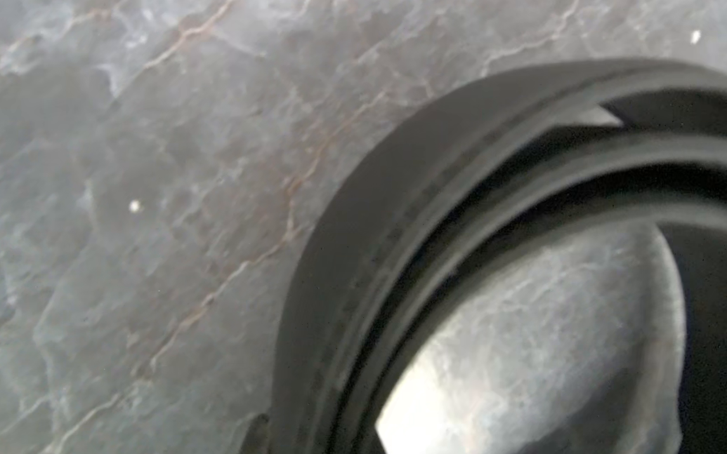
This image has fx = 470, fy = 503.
[INFO] point (264, 305) camera distance: 4 inches.
[INFO] point (348, 57) vs point (484, 335) closest: Point (348, 57).
[INFO] point (721, 6)-point (241, 316) closer to camera: Point (241, 316).
[INFO] point (46, 401) z distance from camera: 4 inches.
[INFO] point (148, 435) distance from viewpoint: 4 inches.
